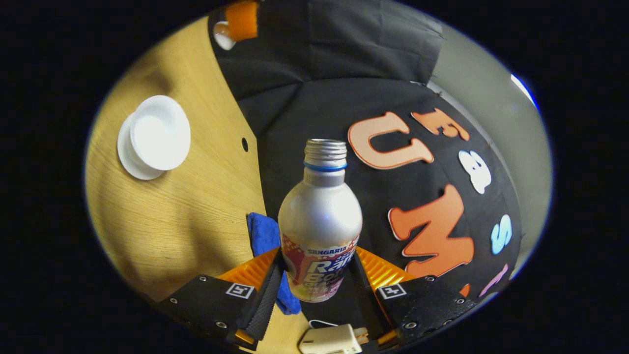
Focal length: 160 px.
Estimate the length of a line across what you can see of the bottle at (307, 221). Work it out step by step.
Actual span ≈ 5.5 cm
Opposite edges: (278, 226), (361, 213)
Apparent span = sqrt((361 - 278)^2 + (226 - 213)^2) = 84 px
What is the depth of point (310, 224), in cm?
8.6
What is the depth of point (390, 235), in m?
0.360
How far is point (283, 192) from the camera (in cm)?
46.7
